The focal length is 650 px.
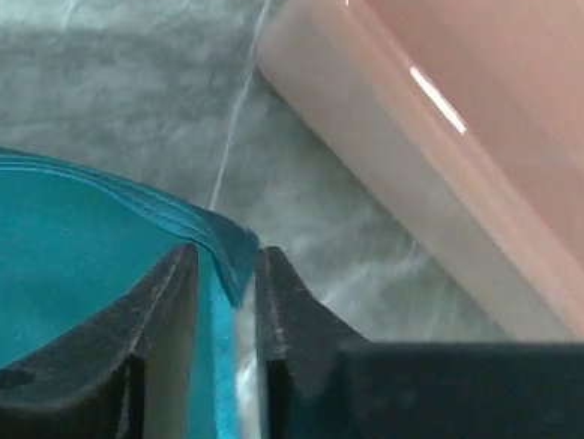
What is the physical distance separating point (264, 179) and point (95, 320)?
0.184m

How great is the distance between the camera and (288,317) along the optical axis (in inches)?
3.91

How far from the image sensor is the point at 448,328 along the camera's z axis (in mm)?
310

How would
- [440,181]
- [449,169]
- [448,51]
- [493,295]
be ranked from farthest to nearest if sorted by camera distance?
[493,295] → [440,181] → [449,169] → [448,51]

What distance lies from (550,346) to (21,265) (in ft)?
0.750

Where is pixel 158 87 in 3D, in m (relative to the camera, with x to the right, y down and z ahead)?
(-0.055, -0.054, 0.262)

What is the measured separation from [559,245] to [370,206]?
0.378 feet

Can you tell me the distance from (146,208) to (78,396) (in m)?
0.194

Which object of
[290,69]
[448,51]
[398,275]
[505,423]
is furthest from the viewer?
[398,275]

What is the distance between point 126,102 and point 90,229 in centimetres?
5.4

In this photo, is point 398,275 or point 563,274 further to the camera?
point 398,275

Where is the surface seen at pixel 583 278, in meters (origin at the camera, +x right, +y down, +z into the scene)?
(0.084, 0.017, 0.194)

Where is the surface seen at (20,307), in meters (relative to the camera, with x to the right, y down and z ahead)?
(-0.101, 0.032, 0.237)

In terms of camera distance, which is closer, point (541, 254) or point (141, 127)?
point (541, 254)

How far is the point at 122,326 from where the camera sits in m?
0.095

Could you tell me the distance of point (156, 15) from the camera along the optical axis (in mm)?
262

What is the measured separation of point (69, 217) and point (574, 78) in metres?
0.177

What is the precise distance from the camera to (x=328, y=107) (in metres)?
0.237

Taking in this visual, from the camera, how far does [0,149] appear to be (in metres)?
0.238

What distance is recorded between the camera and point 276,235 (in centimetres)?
28.0

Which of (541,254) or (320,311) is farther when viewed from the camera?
(541,254)

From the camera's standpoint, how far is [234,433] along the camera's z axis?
265 mm

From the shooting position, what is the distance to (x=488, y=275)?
253mm
